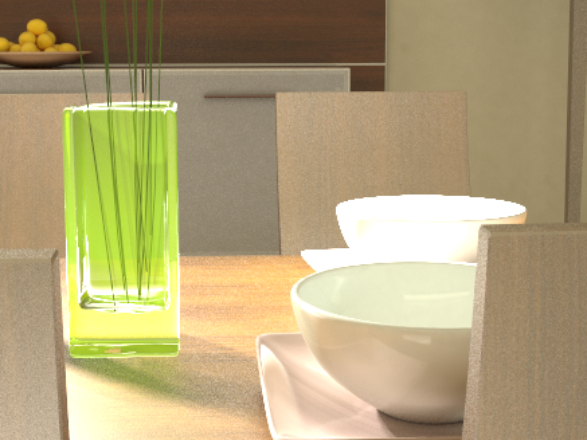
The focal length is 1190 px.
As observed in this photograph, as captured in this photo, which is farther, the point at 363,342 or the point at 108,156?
the point at 108,156

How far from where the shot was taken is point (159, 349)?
46.8 inches

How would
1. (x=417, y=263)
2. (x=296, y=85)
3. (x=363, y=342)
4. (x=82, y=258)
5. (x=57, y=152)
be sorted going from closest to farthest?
1. (x=363, y=342)
2. (x=417, y=263)
3. (x=82, y=258)
4. (x=57, y=152)
5. (x=296, y=85)

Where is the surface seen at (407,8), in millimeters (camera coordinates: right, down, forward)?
(373, -691, 3906)

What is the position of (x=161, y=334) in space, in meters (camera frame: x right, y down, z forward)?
(-0.13, 0.11, 1.19)

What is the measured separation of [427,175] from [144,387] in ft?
3.90

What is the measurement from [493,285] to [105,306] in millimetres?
694

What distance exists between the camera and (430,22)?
3917 millimetres

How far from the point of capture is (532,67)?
156 inches

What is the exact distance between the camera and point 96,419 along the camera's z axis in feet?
3.27

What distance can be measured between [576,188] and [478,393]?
324 cm

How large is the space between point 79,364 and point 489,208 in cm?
62

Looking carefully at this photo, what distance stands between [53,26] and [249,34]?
0.63 metres

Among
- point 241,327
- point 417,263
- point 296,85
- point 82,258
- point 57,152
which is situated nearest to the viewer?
point 417,263

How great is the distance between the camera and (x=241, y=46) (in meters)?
3.85

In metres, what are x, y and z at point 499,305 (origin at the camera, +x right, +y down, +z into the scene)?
(0.09, 0.04, 0.55)

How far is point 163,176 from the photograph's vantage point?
1165 millimetres

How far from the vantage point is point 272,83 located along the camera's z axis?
353 cm

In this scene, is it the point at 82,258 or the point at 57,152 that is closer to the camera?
the point at 82,258

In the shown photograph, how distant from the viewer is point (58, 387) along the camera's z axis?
487 mm

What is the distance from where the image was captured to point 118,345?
3.89 feet

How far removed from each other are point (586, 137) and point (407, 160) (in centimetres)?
198

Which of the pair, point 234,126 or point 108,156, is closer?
point 108,156
